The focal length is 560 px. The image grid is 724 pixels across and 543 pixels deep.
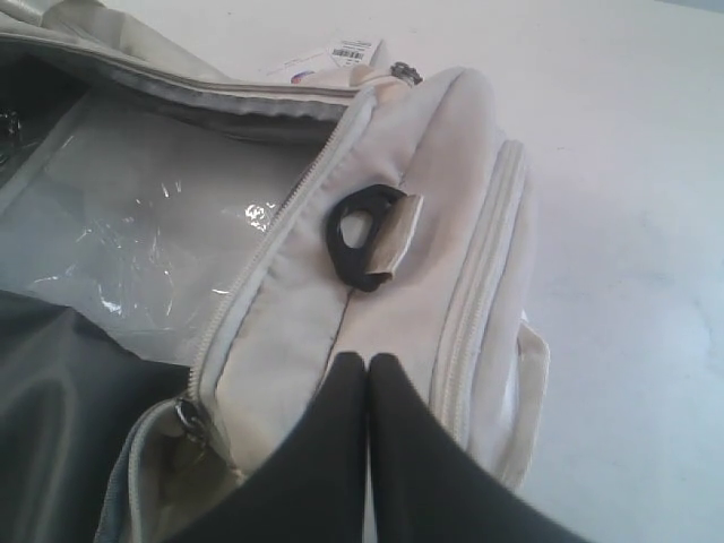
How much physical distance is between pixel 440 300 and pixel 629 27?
1.679 ft

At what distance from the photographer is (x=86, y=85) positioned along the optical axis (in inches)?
17.23

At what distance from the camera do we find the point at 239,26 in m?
0.577

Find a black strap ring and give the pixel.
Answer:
[362,235]

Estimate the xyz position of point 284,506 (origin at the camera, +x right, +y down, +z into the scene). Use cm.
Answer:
(-0.9, 3.0, 6.5)

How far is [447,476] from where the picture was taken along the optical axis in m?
0.073

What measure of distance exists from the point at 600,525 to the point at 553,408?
6.9 centimetres

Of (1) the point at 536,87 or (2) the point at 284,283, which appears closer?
(2) the point at 284,283

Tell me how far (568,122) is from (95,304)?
0.412 meters

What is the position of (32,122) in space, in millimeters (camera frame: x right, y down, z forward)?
(-254, -98, 435)

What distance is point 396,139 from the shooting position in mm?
240

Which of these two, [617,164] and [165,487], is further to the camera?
[617,164]

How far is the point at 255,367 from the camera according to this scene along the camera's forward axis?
0.588 feet

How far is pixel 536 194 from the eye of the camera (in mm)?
459

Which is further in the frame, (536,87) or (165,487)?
(536,87)

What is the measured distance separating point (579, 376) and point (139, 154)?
34.9 centimetres

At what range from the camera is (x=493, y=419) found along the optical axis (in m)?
0.188

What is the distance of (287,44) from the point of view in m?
0.563
